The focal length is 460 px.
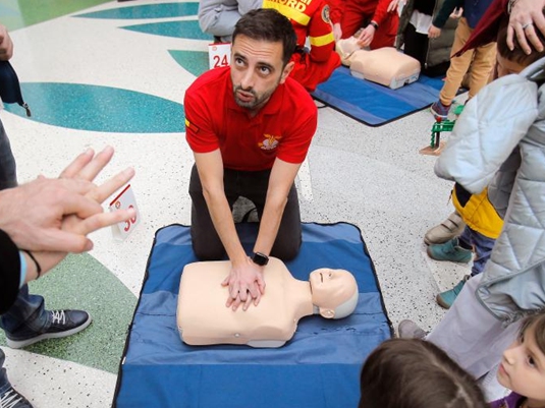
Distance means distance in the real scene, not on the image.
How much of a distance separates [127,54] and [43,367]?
2.98m

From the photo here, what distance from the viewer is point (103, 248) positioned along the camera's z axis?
1.99 meters

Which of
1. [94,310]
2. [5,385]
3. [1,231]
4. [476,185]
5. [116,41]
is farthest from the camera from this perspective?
[116,41]

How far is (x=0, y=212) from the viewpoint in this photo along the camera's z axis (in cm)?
73

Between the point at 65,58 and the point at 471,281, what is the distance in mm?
3600

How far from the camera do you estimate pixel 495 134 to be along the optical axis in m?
1.03

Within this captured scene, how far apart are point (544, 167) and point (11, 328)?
1650 mm

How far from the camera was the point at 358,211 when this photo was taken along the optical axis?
7.56 feet

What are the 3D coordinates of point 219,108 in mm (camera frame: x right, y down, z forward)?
(-181, -323, 1553)

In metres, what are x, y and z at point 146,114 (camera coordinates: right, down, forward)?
(-0.84, -0.60, 3.02)

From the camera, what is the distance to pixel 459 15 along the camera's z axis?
299 centimetres

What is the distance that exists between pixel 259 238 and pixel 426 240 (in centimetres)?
87

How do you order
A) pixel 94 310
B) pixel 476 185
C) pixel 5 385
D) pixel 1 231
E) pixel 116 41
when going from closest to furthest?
pixel 1 231
pixel 476 185
pixel 5 385
pixel 94 310
pixel 116 41

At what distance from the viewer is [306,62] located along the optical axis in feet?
9.39

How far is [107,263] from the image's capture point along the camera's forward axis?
76.1 inches

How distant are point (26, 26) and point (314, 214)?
373 centimetres

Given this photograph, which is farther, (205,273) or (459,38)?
(459,38)

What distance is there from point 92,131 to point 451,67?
2.21 meters

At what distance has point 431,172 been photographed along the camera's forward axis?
2607 millimetres

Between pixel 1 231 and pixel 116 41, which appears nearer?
pixel 1 231

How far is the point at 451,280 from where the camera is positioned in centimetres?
196

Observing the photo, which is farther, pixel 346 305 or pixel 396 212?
pixel 396 212

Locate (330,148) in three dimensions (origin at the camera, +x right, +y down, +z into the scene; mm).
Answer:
(343, -334, 2791)
